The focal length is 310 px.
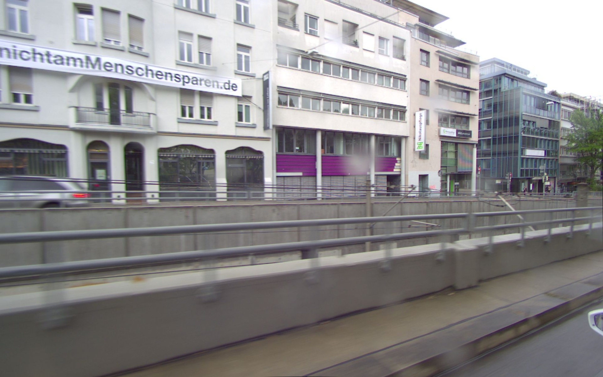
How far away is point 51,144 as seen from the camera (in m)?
17.3

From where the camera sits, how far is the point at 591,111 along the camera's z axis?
49.0m

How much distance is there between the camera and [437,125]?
35.1 metres

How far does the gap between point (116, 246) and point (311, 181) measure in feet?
62.9

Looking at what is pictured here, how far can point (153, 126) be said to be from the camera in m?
19.2

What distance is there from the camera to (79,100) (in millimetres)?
17387

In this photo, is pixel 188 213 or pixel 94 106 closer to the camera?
pixel 188 213

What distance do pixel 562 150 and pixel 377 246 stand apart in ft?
205

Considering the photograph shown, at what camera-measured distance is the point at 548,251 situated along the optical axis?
19.2ft

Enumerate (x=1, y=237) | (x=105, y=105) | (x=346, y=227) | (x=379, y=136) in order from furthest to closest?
1. (x=379, y=136)
2. (x=105, y=105)
3. (x=346, y=227)
4. (x=1, y=237)

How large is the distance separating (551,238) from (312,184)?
2189cm

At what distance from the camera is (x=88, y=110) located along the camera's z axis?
17.6 m

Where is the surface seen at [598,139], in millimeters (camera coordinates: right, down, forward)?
(46455, -7791, 48729)

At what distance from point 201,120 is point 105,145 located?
232 inches

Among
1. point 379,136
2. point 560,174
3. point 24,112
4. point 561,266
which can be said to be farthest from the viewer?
point 560,174

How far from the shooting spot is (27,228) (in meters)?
8.15

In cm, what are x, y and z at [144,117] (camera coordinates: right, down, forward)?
(-986, -436, 1913)

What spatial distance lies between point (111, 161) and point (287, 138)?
1624 centimetres

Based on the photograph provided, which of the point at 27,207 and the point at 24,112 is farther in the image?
the point at 24,112

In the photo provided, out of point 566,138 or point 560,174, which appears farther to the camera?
point 560,174

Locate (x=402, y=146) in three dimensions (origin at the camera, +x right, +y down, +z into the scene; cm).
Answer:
(1033, -447, 3250)

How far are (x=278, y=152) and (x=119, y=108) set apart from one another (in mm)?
11330

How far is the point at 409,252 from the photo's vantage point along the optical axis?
15857mm
